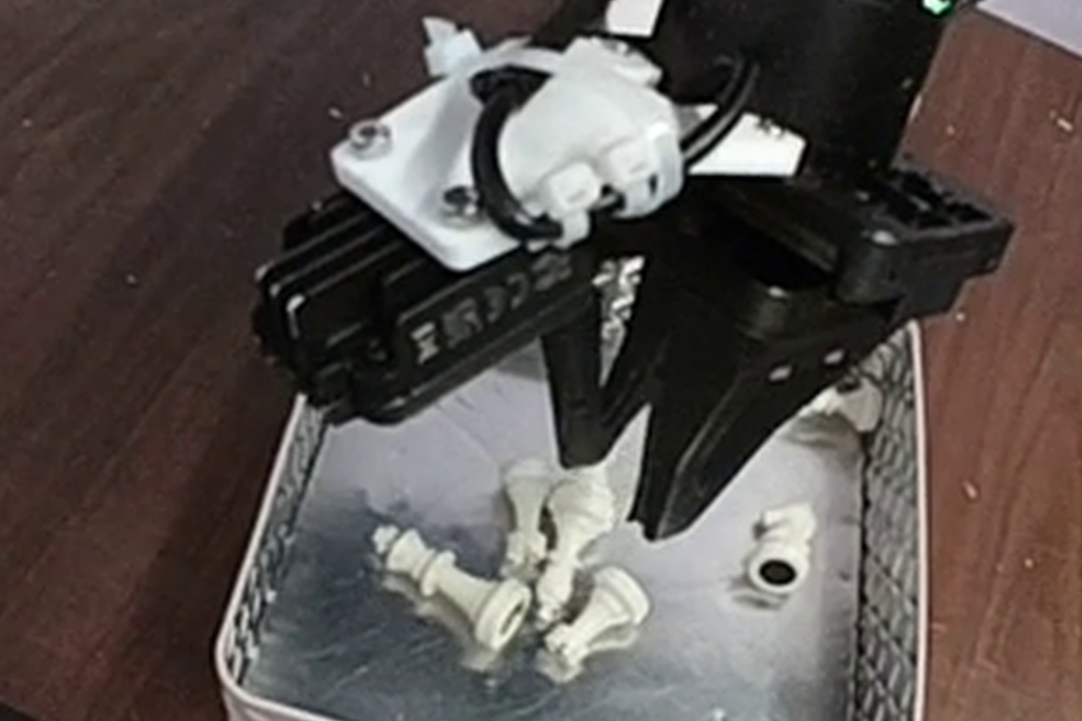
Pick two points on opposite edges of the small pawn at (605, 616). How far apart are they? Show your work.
Actual span ≈ 3.0 cm
Endpoints: (567, 666), (633, 580)
Apparent span = √((633 - 567)² + (666 - 580)²) = 108 px
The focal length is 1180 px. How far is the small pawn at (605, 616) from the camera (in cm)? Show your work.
Distance from the camera = focal length × actual span / apparent span = 1180 × 3.0 / 108 = 32.8 cm
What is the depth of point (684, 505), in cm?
26.6
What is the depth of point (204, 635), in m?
0.307
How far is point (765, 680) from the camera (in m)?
0.323
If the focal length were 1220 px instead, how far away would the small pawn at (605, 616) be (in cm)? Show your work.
Distance from the camera = focal length × actual span / apparent span = 1220 × 3.0 / 108 = 33.9 cm
